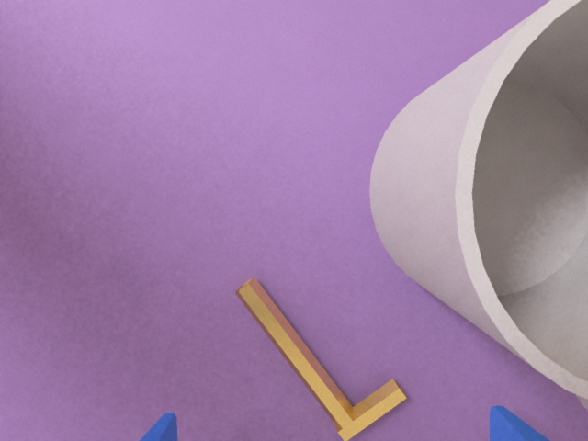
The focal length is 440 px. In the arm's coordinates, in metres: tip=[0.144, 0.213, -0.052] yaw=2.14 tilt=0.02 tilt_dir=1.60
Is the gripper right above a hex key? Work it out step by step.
Hex key: pixel (313, 370)
Going straight down, the gripper lands at: (326, 394)
Offset right in the picture ≈ -0.004 m
Offset up in the picture ≈ 0.009 m
Picture right, in the arm's axes = (cos(yaw), sin(yaw)) = (cos(2.14), sin(2.14)) = (-0.539, 0.842)
Picture up, in the arm's axes = (-sin(yaw), cos(yaw)) = (-0.842, -0.539)
Move = offset right × picture right + offset up × picture up = -0.004 × (-0.539, 0.842) + 0.009 × (-0.842, -0.539) = (-0.005, -0.008) m
Target = tip + move = (0.144, 0.213) + (-0.005, -0.008) = (0.139, 0.205) m
Distance to move = √((-0.005)² + (-0.008)²) = 0.009 m
Lined up (within 0.02 m)? 0.009 < 0.02, so yes
